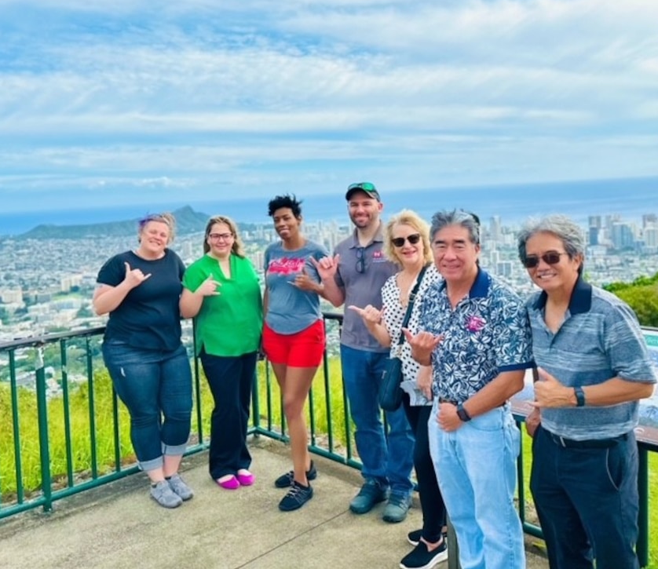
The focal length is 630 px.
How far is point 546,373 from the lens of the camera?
2.21 metres

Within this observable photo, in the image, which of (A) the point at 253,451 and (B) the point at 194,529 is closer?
(B) the point at 194,529

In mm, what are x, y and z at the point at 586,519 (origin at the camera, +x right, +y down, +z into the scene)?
(914, 834, 2246)

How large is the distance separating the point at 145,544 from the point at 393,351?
184 cm

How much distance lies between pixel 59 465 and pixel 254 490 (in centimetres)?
187

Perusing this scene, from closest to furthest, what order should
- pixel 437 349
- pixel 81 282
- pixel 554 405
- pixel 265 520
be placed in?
pixel 554 405 → pixel 437 349 → pixel 265 520 → pixel 81 282

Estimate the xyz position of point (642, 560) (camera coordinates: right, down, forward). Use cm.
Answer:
(148, 130, 297)

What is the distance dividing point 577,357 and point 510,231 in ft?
2.41

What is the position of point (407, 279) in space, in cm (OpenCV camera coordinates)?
(42, -3, 336)

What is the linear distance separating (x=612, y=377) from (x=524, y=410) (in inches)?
24.6

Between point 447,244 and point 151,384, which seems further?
point 151,384

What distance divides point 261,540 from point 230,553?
0.21m

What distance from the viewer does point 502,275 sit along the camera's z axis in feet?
9.11

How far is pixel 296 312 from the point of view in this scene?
3.96 meters

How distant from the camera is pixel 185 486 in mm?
4235

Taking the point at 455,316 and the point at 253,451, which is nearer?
the point at 455,316

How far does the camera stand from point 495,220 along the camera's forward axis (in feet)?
20.9

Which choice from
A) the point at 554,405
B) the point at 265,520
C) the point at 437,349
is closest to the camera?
the point at 554,405

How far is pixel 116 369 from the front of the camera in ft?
13.0

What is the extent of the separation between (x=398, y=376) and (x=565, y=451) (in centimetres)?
104

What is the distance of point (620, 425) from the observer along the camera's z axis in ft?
7.19

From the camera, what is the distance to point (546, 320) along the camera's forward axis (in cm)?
230

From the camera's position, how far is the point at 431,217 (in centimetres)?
266
